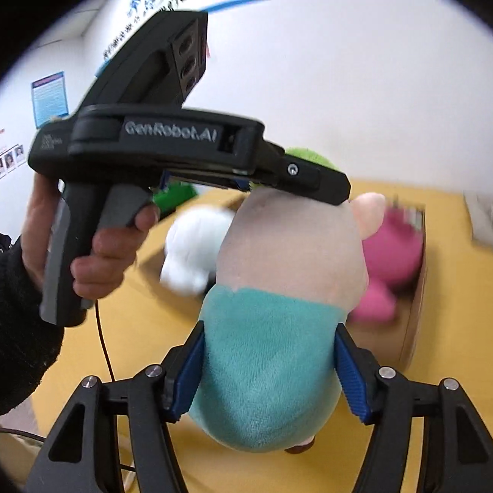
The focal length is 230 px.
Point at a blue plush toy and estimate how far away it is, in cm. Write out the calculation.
Location: (292, 272)
Endpoints: (206, 296), (335, 329)
Size in the image = sqrt((335 - 206)^2 + (329 - 296)^2) = 133 px
Physical size: about 6.9 cm
Distance = focal length * physical size / size in the image = 230 * 6.9 / 133 = 11.9 cm
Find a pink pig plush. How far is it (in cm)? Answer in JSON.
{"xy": [393, 252], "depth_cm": 27.4}
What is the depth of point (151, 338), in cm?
34.2
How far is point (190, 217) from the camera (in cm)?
37.8
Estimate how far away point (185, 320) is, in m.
0.365
